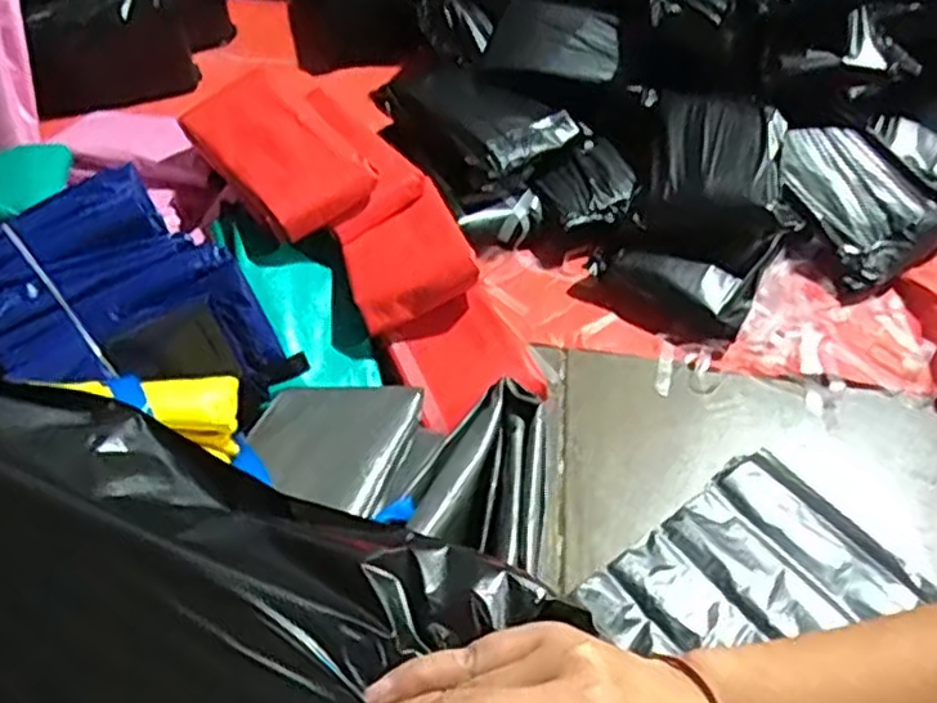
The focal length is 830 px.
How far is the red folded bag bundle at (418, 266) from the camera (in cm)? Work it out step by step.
Edges: (352, 294), (462, 231)
True size ≈ 17.6 cm
Size in pixels = √((462 − 352)² + (294 − 231)²) = 127 px
Distance = focal length × true size ÷ size in pixels = 830 × 17.6 ÷ 127 = 115.0 cm
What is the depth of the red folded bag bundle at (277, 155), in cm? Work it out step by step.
Edges: (230, 82), (329, 226)
True size ≈ 25.4 cm
Size in pixels = √((329 − 230)² + (226 − 82)²) = 175 px
Distance = focal length × true size ÷ size in pixels = 830 × 25.4 ÷ 175 = 120.5 cm
